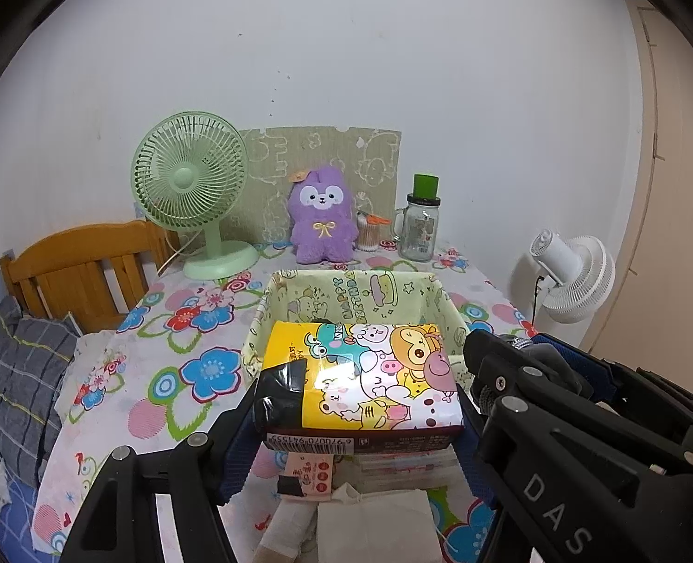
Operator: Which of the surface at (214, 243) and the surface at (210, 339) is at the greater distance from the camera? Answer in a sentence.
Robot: It would be the surface at (214, 243).
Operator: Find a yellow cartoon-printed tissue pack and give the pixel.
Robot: (360, 384)
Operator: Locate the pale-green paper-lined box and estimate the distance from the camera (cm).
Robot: (353, 291), 34 centimetres
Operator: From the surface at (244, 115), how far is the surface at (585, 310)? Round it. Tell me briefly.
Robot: roughly 98 centimetres
